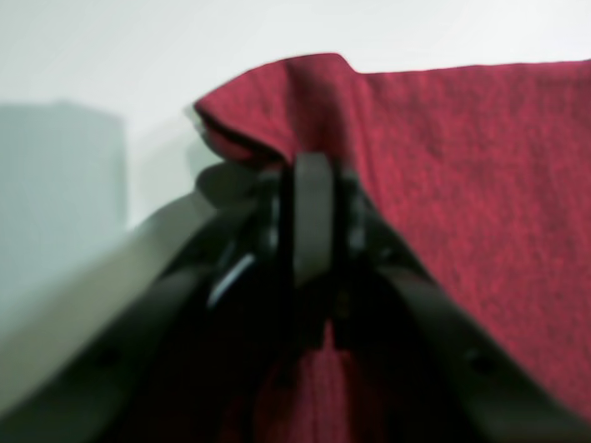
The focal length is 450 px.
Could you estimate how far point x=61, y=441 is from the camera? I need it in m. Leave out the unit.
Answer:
0.050
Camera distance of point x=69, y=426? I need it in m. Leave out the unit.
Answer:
0.052
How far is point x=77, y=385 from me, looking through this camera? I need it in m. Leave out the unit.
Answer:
0.059
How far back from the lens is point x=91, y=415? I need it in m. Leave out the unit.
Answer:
0.054
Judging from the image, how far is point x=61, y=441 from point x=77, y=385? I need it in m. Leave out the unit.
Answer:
0.010
